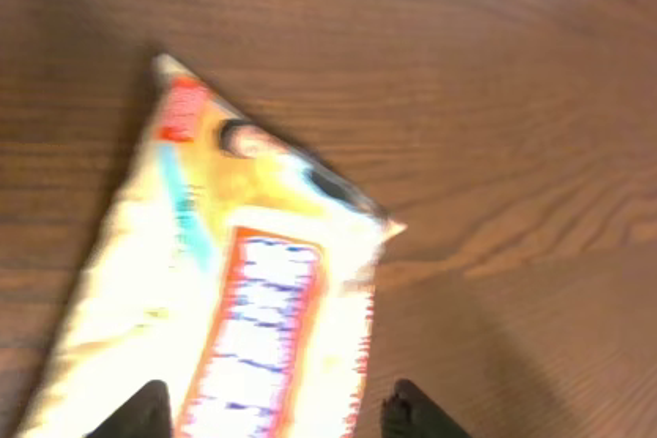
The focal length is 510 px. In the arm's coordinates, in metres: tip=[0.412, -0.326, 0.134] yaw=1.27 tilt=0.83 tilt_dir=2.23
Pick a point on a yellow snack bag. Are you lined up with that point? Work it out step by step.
Yellow snack bag: pixel (222, 304)
Spot straight below the gripper: (110, 368)
Offset right in the picture ~ 0.034 m
Offset up in the picture ~ 0.023 m
Picture right, in the arm's axes = (cos(yaw), sin(yaw)) = (cos(1.27), sin(1.27)) = (0.296, 0.955)
Picture up, in the arm's axes = (-sin(yaw), cos(yaw)) = (-0.955, 0.296)
Move = offset right * picture right + offset up * picture up = 0.034 * (0.296, 0.955) + 0.023 * (-0.955, 0.296) = (-0.012, 0.039) m
Target = tip + move = (0.412, -0.326) + (-0.012, 0.039) = (0.400, -0.287) m
Length of the move = sqrt((-0.012)**2 + 0.039**2) = 0.041 m
Lined up (within 0.02 m)? 0.041 >= 0.02, so no
